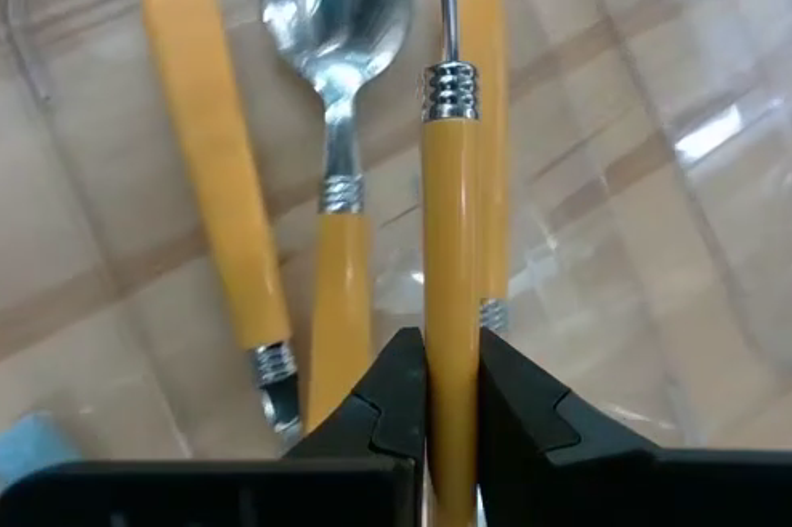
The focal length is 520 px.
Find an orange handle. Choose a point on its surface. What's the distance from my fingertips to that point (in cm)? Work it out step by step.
Where the fingertips would meet: at (444, 354), depth ≈ 11.0 cm
Orange handle: at (180, 8), depth ≈ 12.6 cm
Forward = object depth - fingertip depth = 12.6 - 11.0 = 1.6 cm
Right of the fingertips ≈ -6.3 cm
Down from the fingertips ≈ -8.1 cm
Total distance = √(forward² + right² + down²) = √(1.6² + (-6.3)² + (-8.1)²) = 10.4 cm
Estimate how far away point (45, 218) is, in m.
0.122
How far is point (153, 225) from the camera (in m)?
0.128
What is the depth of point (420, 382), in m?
0.078
